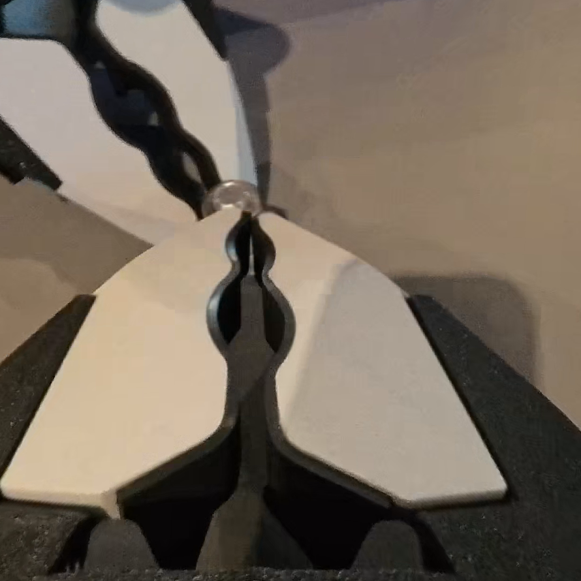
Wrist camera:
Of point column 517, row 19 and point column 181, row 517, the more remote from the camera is point column 517, row 19.
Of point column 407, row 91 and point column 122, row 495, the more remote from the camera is point column 407, row 91.
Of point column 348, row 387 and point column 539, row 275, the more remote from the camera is point column 539, row 275.
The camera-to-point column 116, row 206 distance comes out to 15.3 cm.
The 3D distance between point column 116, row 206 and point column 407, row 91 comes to 12.5 cm.
